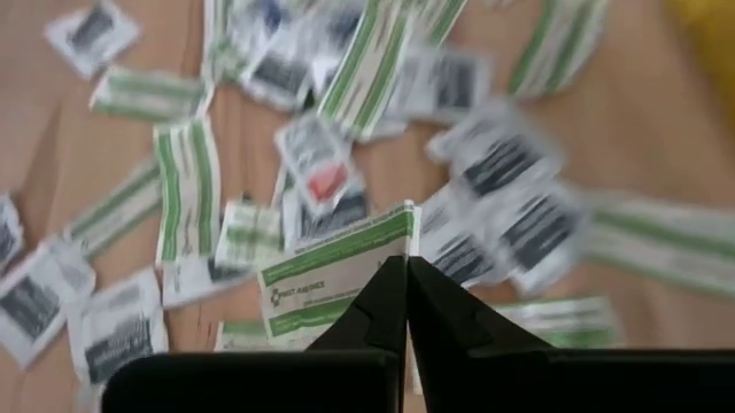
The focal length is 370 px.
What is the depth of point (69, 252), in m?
0.210
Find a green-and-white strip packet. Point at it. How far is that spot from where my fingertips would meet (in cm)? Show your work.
Where the fingertips would meet: at (410, 269), depth ≈ 10.9 cm
Green-and-white strip packet: at (129, 205), depth ≈ 21.5 cm
Forward = object depth - fingertip depth = 21.5 - 10.9 = 10.6 cm
Right of the fingertips ≈ -15.4 cm
Down from the fingertips ≈ -1.9 cm
Distance = √(forward² + right² + down²) = √(10.6² + (-15.4)² + (-1.9)²) = 18.8 cm
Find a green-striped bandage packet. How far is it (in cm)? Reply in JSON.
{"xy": [185, 147], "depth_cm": 22.1}
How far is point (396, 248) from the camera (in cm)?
12.5
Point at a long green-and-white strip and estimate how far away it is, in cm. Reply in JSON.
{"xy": [358, 93], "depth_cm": 21.1}
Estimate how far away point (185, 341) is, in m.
0.183
